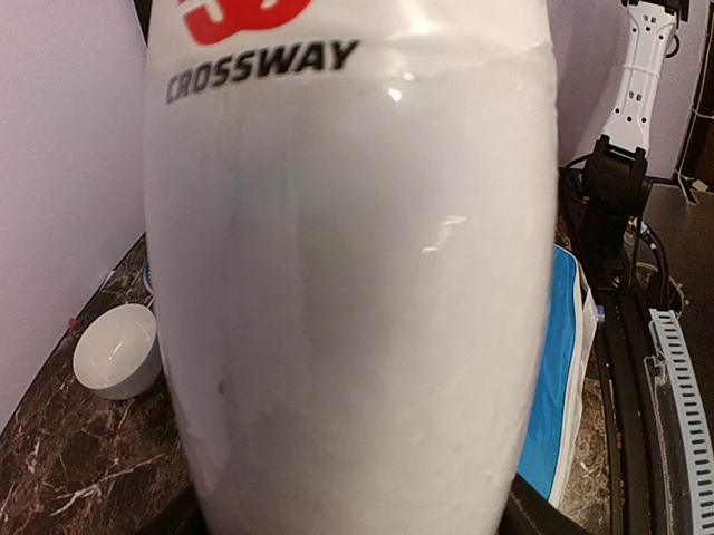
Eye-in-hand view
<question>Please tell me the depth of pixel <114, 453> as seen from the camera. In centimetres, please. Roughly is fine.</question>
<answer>Looks like 33 centimetres.</answer>
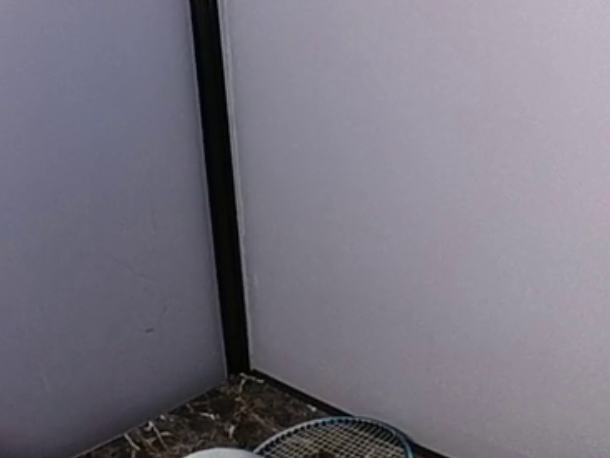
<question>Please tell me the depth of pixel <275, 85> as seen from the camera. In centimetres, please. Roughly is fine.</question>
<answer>Looks like 75 centimetres.</answer>
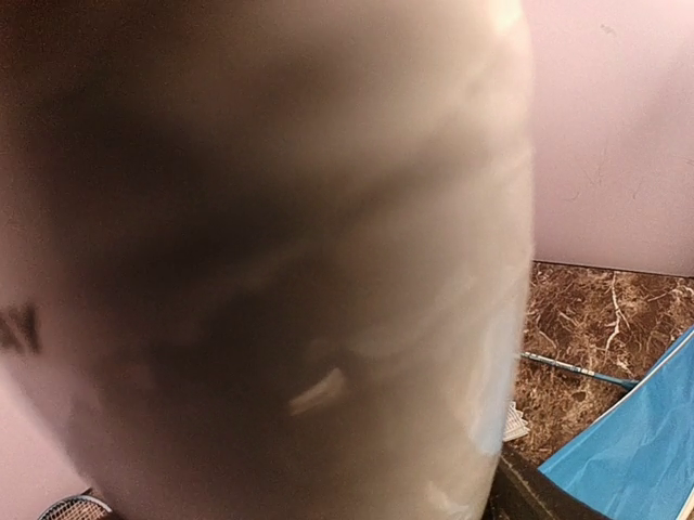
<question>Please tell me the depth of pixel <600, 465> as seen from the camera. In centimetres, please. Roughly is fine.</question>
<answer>Looks like 23 centimetres.</answer>
